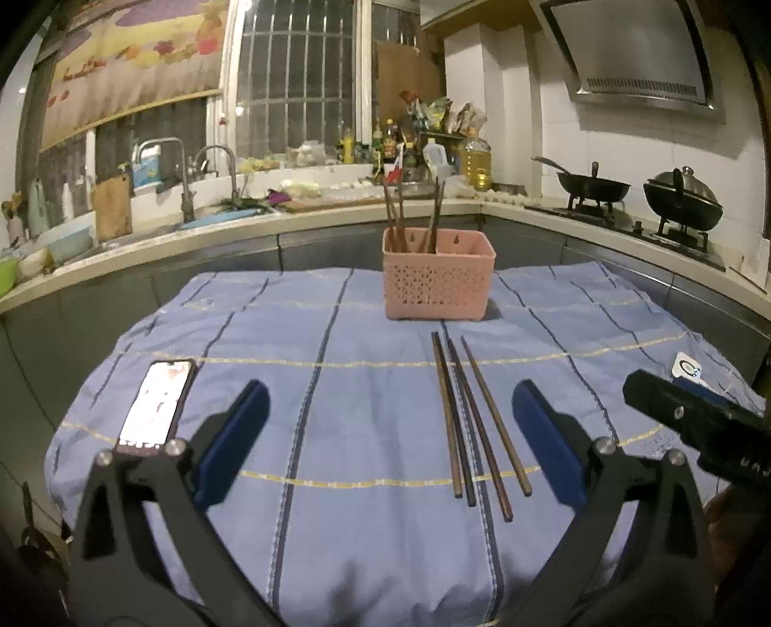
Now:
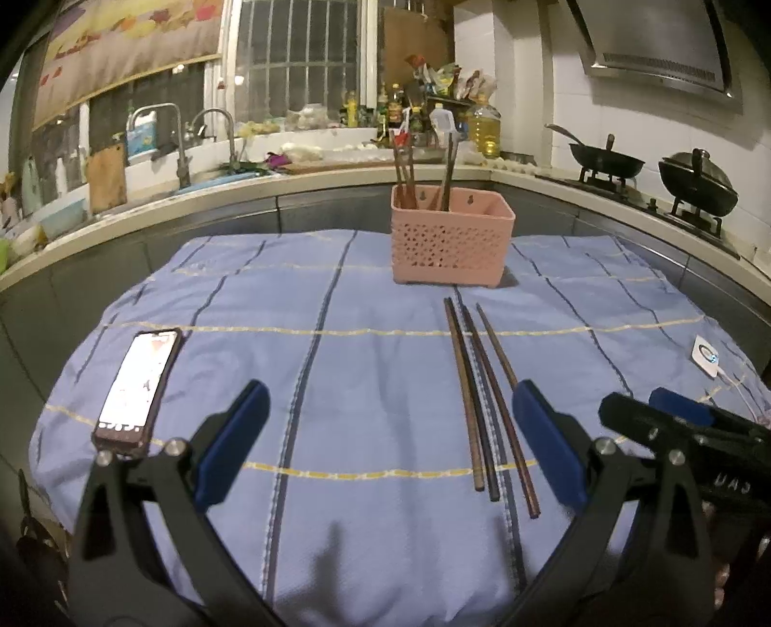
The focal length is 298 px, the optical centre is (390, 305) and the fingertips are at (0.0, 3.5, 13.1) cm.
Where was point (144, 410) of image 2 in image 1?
[163, 431]
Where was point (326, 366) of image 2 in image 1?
[327, 394]
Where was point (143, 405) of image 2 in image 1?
[162, 426]
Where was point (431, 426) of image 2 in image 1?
[417, 445]
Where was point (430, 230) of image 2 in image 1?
[418, 271]
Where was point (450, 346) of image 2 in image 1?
[436, 375]
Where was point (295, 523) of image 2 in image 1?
[300, 525]
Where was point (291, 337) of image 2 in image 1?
[295, 369]
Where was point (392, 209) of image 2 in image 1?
[383, 253]
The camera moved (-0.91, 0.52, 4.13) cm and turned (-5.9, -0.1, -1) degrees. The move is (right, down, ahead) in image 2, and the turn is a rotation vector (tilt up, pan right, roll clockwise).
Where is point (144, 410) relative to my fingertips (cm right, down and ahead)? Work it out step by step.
In image 1: (163, 431)
Lens distortion: too large to triangulate
Depth by eye: about 18.6 cm
Right of the camera: about -22.1 cm
Down from the camera: about 9.5 cm
Offset = (right, down, depth) - fingertips = (-22.1, 9.5, 18.6) - (0.0, 3.5, 13.1) = (-22.1, 6.0, 5.5) cm
Between the fingers? no
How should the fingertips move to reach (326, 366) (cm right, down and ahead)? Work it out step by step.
In image 1: (327, 394)
Lens distortion: small
Without the rotation = (327, 394) rotated by (5.9, 0.1, 1) degrees = (328, 360)
Disparity in y = 360 - 366 = -6 px, too small to triangulate
Depth by eye: about 26.3 cm
Right of the camera: about -5.8 cm
Down from the camera: about 5.6 cm
Offset = (right, down, depth) - fingertips = (-5.8, 5.6, 26.3) - (0.0, 3.5, 13.1) = (-5.8, 2.1, 13.2) cm
Between the fingers? no
